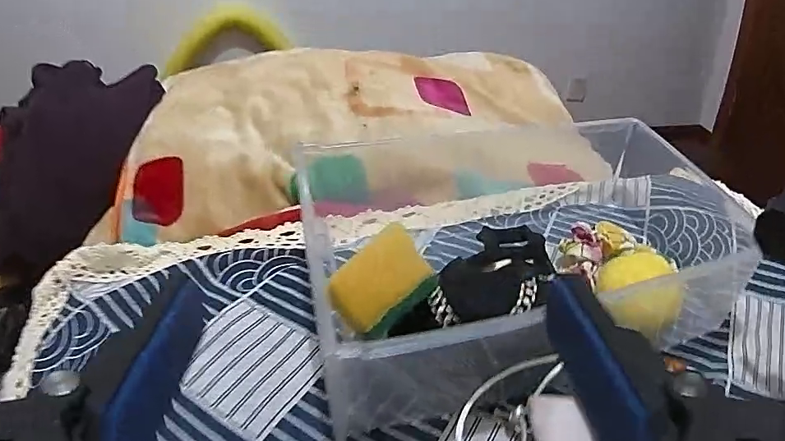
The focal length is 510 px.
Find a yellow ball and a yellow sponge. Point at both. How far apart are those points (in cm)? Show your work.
Yellow ball: at (647, 314), depth ≈ 21.2 cm
Yellow sponge: at (386, 277), depth ≈ 19.1 cm
Offset across the image ≈ 13.2 cm
Depth offset = 21.2 - 19.1 = 2.1 cm
Straight-line distance = √(offset across the image² + depth offset²) = √(13.2² + 2.1²) = 13.4 cm
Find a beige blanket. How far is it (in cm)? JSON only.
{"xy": [232, 121], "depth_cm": 67.6}
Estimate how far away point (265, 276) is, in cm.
31.6
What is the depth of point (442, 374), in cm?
19.6
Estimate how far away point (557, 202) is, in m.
0.382
